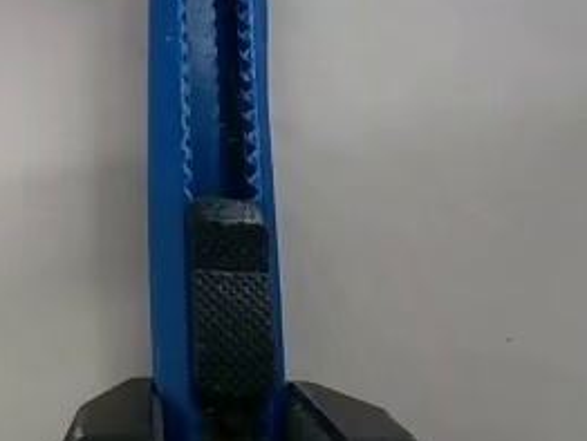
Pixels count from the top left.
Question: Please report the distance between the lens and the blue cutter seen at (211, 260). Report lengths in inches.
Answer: 3.7 inches

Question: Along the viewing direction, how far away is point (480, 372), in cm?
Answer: 10.8 centimetres

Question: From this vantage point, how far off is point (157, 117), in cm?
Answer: 10.3 centimetres

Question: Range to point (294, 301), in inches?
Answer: 4.3 inches

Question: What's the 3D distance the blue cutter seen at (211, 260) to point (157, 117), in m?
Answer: 0.019 metres

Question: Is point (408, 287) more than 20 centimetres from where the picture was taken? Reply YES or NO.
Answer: NO

